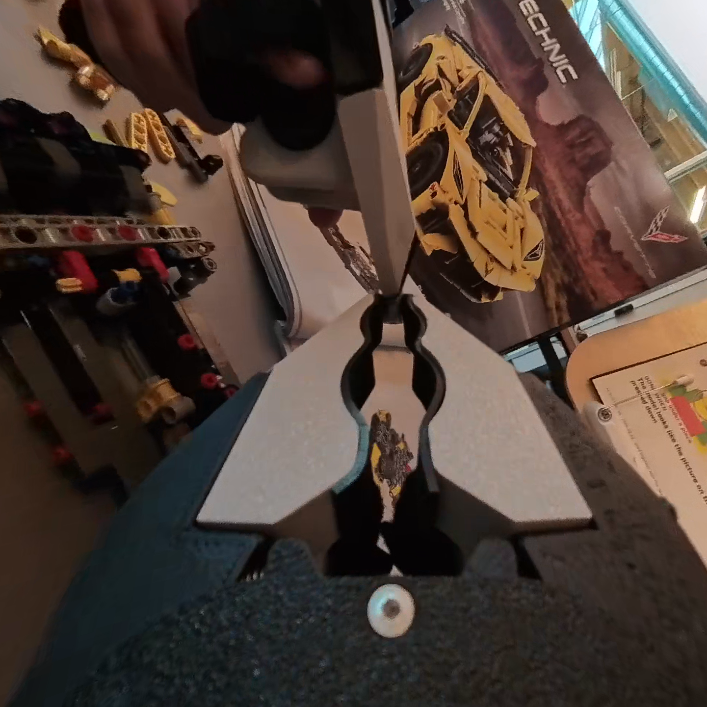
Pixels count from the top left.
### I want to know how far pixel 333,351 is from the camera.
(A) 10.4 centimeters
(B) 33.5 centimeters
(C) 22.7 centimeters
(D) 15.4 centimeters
(A) 10.4 centimeters

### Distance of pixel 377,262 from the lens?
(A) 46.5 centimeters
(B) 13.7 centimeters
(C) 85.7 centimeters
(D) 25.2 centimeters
(B) 13.7 centimeters

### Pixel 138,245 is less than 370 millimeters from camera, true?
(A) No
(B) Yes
(B) Yes

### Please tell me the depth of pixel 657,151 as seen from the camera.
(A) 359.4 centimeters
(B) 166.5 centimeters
(A) 359.4 centimeters

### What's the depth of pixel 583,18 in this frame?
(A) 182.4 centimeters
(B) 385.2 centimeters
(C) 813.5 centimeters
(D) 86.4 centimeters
(B) 385.2 centimeters

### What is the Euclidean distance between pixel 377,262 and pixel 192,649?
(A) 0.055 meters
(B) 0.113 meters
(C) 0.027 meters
(B) 0.113 meters

